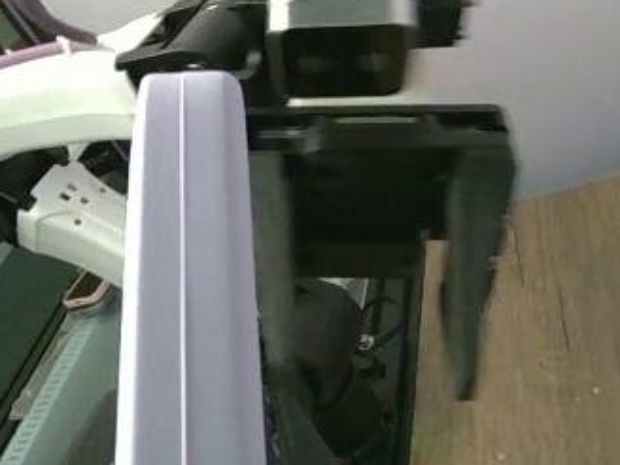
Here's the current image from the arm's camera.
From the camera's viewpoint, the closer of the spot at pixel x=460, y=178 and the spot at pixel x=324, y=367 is the spot at pixel x=460, y=178.
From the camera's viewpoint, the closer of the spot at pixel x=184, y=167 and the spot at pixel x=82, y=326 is the spot at pixel x=184, y=167.
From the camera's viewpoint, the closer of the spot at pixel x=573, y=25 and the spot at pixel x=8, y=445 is the spot at pixel x=573, y=25.
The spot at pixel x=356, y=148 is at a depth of 10 inches.
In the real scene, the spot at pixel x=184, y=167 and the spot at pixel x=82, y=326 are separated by 38 inches, point to point.
